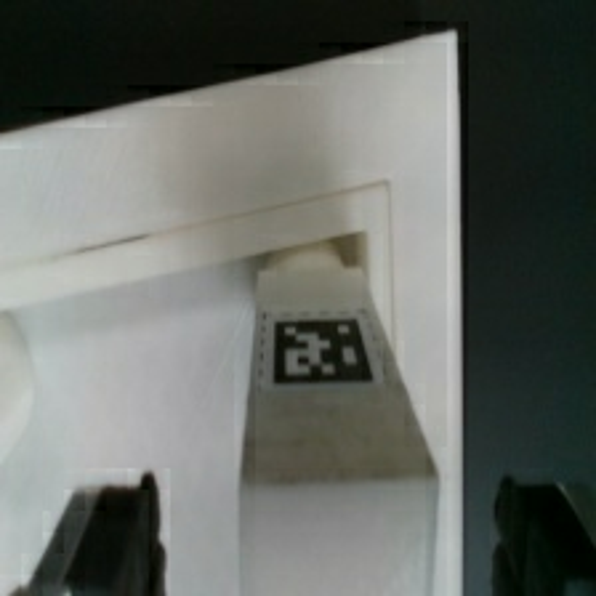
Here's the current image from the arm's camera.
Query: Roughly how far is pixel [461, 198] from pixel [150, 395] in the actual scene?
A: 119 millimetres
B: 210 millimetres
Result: A
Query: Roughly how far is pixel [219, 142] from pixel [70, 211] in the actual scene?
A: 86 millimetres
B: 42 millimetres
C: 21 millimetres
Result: B
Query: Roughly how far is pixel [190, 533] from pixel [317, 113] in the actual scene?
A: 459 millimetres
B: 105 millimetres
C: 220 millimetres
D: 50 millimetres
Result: B
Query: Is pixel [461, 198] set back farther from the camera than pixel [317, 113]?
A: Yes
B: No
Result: A
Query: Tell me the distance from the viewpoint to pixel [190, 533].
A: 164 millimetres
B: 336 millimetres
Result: A
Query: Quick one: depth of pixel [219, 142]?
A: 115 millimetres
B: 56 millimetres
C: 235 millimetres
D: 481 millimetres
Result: A
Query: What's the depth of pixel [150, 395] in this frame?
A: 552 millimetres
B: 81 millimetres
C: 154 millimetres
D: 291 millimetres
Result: C
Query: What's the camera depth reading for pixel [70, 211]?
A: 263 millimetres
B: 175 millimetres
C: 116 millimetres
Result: C
